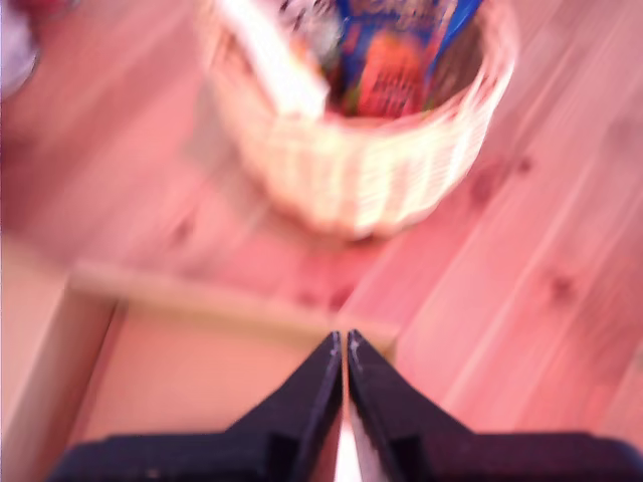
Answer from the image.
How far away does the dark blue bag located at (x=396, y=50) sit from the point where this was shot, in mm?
294 mm
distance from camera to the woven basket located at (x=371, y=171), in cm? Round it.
24 cm
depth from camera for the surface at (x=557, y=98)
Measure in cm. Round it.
39 cm
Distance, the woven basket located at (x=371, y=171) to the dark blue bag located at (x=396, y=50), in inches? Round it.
4 in
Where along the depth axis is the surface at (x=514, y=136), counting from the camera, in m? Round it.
0.38 m
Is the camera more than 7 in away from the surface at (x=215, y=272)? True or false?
true
